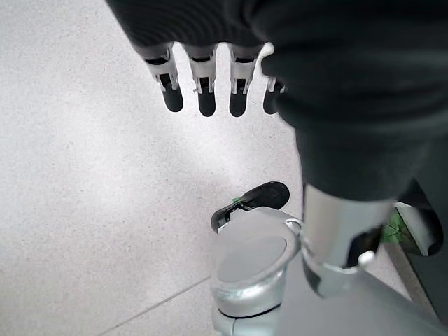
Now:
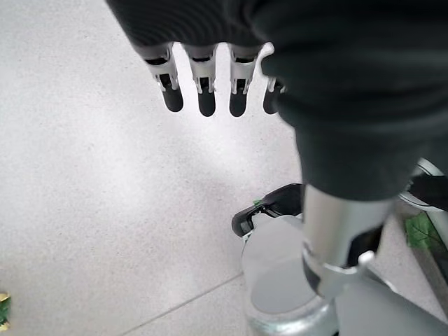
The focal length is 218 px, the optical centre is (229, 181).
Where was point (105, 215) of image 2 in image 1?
[82, 213]
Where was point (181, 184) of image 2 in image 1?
[161, 182]
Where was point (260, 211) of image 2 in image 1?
[237, 208]
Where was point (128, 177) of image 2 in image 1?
[107, 175]
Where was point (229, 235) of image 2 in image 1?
[209, 233]
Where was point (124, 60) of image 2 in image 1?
[105, 60]
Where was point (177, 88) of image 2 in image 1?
on the gripper
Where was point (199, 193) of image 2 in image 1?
[179, 191]
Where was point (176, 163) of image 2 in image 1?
[157, 162]
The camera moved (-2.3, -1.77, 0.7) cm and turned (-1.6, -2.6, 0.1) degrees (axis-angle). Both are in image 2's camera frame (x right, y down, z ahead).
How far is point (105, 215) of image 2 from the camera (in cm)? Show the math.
In image 1: (82, 213)
Lens distortion: small
With the camera's turn undone = (82, 213) rotated by (1.6, 2.6, -0.1) degrees = (97, 206)
Parallax in y = 206 − 215 = -9 px, too small to triangulate
Depth by eye ≈ 49.5 cm
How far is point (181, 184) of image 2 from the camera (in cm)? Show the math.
In image 1: (161, 182)
Lens distortion: small
With the camera's turn undone = (161, 182) rotated by (1.6, 2.6, -0.1) degrees = (172, 176)
Parallax in x = 172 − 181 = -9 px, too small to triangulate
Depth by eye ≈ 50.1 cm
